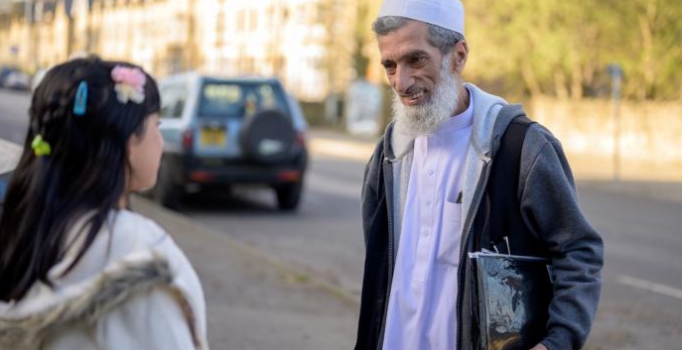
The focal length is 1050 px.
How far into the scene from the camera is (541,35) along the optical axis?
31680 millimetres

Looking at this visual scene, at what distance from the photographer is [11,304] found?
2.04m

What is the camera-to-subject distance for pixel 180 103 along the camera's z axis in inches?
559

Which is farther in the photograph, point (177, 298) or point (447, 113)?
point (447, 113)

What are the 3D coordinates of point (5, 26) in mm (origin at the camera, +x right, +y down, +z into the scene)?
(-11018, -4890, 34656)

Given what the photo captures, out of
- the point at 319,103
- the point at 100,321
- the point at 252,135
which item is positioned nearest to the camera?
the point at 100,321

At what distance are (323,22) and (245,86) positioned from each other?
30.5 m

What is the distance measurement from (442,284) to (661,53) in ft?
92.4

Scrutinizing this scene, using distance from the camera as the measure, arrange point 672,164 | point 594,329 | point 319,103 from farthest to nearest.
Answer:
point 319,103
point 672,164
point 594,329

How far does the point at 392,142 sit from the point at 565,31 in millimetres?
28757

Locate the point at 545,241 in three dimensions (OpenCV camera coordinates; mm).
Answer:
(562, 183, 2895)

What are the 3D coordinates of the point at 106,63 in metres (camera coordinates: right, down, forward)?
(-0.47, -0.23, 2.14)

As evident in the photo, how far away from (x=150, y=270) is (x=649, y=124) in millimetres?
30031

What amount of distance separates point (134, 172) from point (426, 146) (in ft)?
3.98

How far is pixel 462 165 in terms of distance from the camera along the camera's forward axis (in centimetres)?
303

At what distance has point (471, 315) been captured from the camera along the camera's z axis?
2795mm

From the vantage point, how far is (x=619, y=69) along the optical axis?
23185 millimetres

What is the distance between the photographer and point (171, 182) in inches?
548

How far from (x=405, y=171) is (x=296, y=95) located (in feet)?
201

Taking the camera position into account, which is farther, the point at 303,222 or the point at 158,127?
the point at 303,222

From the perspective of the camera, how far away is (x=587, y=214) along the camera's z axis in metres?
16.3

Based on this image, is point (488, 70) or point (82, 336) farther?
point (488, 70)

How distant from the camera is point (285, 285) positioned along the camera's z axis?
8325mm
